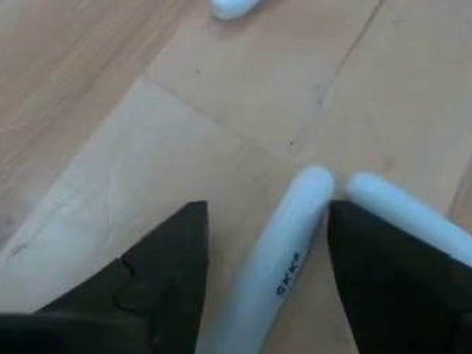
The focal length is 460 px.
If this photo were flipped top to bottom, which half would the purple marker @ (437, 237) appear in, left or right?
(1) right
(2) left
(1) right
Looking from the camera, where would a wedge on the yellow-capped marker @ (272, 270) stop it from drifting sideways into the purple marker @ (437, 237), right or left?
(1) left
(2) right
(2) right
